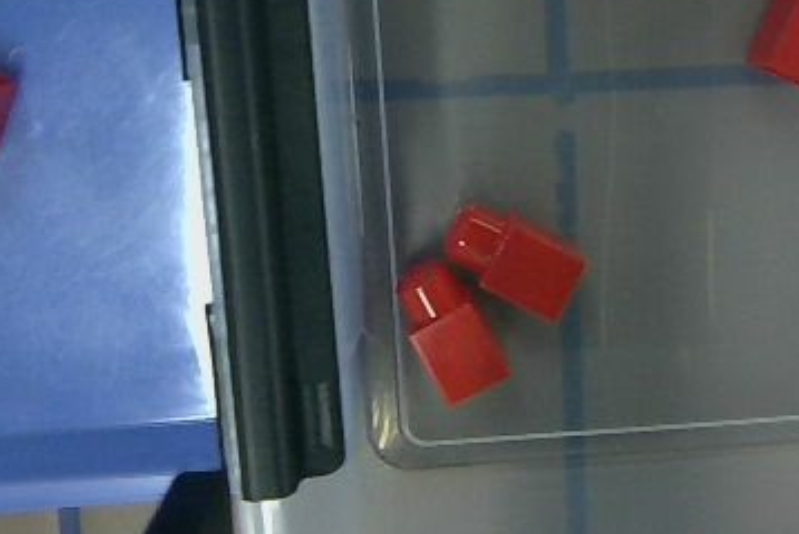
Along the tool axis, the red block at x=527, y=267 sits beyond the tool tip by 272 millimetres.
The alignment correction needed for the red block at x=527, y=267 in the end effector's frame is 13 millimetres to the right and 37 millimetres down.
